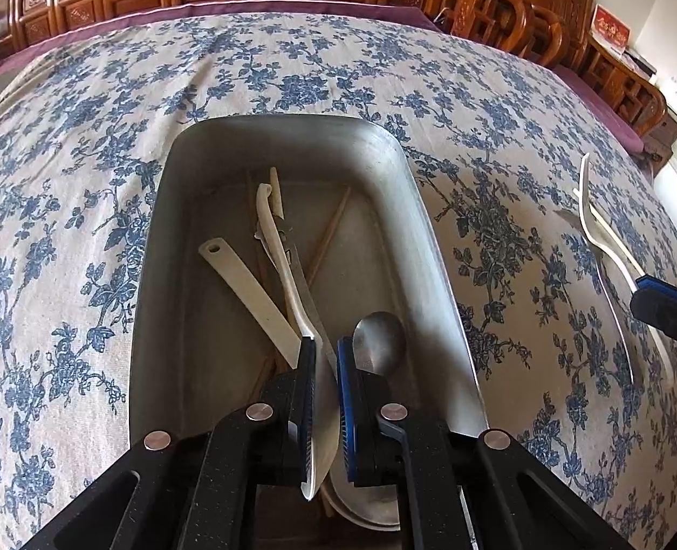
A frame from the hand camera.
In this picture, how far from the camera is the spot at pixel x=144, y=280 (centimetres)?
Close to 11.0 centimetres.
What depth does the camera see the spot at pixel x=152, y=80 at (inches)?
10.5 inches from the camera.
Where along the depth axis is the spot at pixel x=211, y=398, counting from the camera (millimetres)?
Estimated at 141 millimetres.
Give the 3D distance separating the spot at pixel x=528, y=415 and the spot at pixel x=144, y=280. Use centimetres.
Roughly 20.7 centimetres.
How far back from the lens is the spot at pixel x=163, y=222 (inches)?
5.2 inches from the camera.
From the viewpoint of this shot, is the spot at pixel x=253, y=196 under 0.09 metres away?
No
